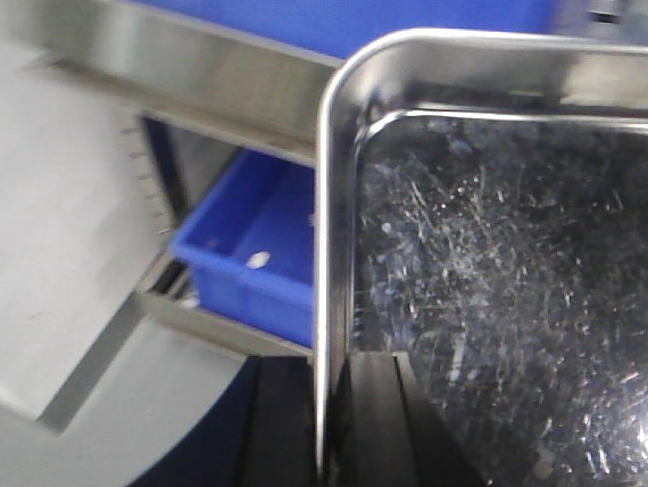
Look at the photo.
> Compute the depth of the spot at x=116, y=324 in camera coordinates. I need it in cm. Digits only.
111.9
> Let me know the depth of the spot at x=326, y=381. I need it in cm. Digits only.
10.5
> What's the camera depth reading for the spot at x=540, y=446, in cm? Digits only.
14.6
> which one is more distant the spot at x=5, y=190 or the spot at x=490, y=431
spot at x=5, y=190
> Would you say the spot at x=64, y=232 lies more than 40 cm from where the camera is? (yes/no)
Yes.
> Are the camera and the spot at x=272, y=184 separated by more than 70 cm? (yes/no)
Yes.
